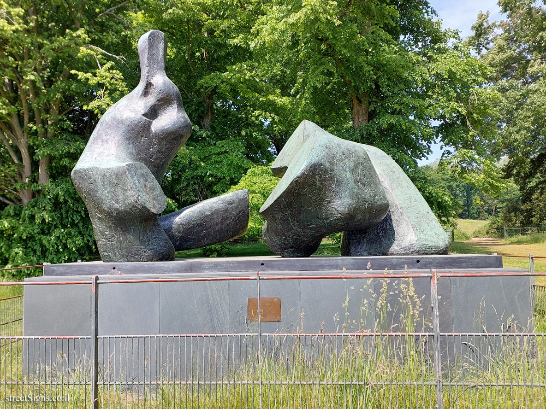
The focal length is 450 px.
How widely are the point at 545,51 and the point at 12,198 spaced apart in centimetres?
2541

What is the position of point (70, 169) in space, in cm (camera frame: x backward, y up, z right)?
(-1375, 108, -619)

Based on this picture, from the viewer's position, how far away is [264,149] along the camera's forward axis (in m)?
18.0

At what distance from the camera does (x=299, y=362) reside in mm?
3672

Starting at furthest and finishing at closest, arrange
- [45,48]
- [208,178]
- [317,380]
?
[208,178]
[45,48]
[317,380]

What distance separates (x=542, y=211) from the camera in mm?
31962

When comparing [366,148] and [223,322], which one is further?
[366,148]

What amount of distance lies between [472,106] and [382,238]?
11.4 meters

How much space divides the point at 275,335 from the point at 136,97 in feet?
12.1

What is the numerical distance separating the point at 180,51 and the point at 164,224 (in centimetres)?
1251

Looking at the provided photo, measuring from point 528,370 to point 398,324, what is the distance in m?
1.27

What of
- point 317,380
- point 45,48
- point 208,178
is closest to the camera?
point 317,380

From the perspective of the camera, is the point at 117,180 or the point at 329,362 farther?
the point at 117,180

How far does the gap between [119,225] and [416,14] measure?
14777mm

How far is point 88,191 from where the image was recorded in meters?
5.44

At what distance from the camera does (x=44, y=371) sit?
483 centimetres

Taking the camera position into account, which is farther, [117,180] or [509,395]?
[117,180]

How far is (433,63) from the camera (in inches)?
565

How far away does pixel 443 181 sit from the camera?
165 feet

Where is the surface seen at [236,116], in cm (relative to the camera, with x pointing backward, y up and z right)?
(-1703, 334, -139)

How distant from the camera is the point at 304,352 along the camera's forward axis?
3.99 m

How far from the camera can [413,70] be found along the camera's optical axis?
45.8 feet

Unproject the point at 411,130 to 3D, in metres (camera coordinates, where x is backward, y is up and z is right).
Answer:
(-13.92, 2.28, 4.26)
